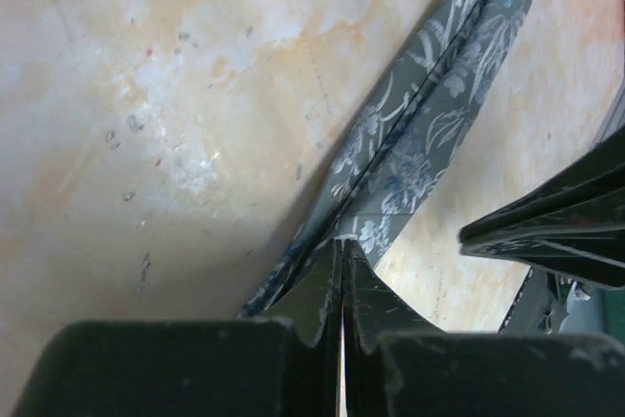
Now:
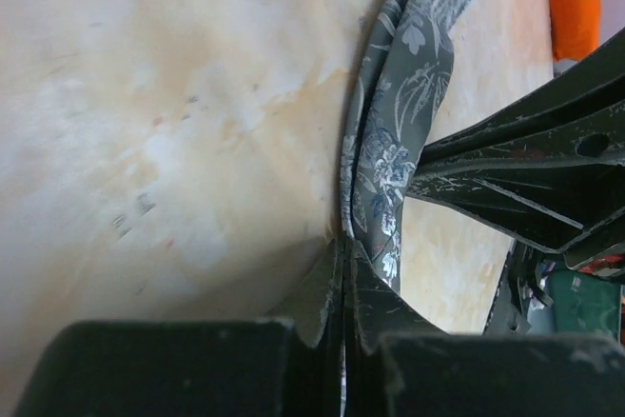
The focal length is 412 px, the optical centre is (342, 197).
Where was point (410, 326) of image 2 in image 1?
on the gripper
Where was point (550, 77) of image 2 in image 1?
[619, 54]
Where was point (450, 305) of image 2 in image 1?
[467, 274]
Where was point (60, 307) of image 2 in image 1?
[57, 198]
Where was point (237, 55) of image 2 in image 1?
out of view
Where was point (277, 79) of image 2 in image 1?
[273, 25]
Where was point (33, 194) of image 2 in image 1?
[36, 101]
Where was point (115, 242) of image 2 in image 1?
[107, 152]
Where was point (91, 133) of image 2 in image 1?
[88, 56]
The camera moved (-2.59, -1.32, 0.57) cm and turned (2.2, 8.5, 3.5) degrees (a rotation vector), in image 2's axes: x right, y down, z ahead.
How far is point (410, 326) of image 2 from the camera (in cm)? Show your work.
In image 1: it moves with the camera, so can't triangulate
Depth by eye ≈ 8.1 cm
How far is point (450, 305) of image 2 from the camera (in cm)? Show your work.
In image 1: (467, 274)
Lens distortion: small
Corrected for the turn = (467, 274) rotated by (-2.2, -8.5, -3.5) degrees = (408, 282)
Parallax in x = 408 − 450 = -42 px
Pixels from centre = 408 − 342 = 66 px
Depth = (focal length × move right − pixels from centre × move ahead) ÷ parallax = (412 × (-2.59) − 66 × 0.57) ÷ (-42) = (-1067.08 − 37.62) ÷ (-42) = -1104.7 ÷ (-42) = 26.3 cm
